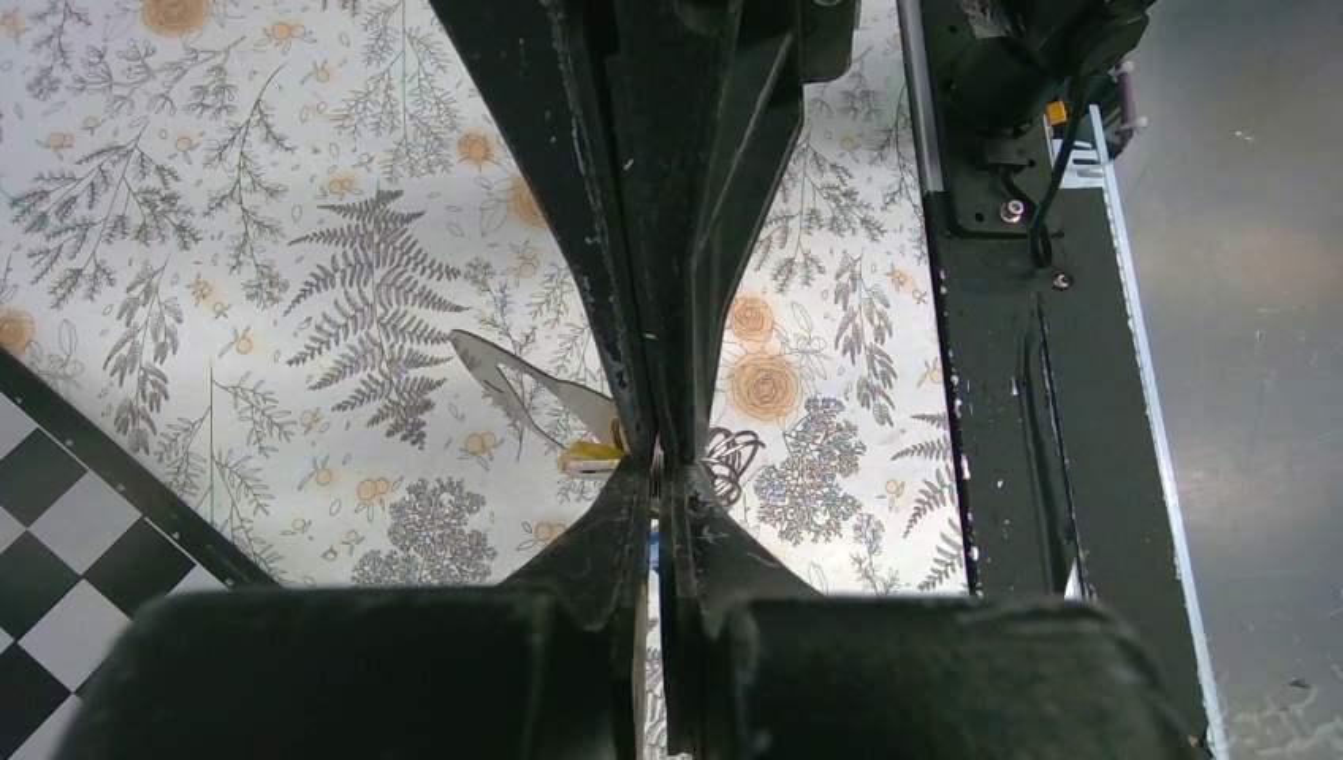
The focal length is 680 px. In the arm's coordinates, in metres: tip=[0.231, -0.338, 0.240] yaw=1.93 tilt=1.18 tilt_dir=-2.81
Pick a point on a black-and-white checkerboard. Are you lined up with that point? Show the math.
Black-and-white checkerboard: at (91, 561)
Spot straight below the gripper: (664, 472)
Error right in the picture ~ -0.261 m
Error up in the picture ~ -0.011 m
Picture right, in the arm's axes = (cos(yaw), sin(yaw)) = (cos(1.93), sin(1.93)) = (-0.352, 0.936)
Picture up, in the arm's axes = (-sin(yaw), cos(yaw)) = (-0.936, -0.352)
Move = error right * picture right + error up * picture up = -0.261 * (-0.352, 0.936) + (-0.011) * (-0.936, -0.352) = (0.102, -0.240) m
Target = tip + move = (0.231, -0.338) + (0.102, -0.240) = (0.333, -0.578) m
Distance to move = sqrt(0.102**2 + (-0.240)**2) = 0.261 m
Lined up (within 0.02 m)? 0.261 >= 0.02, so no
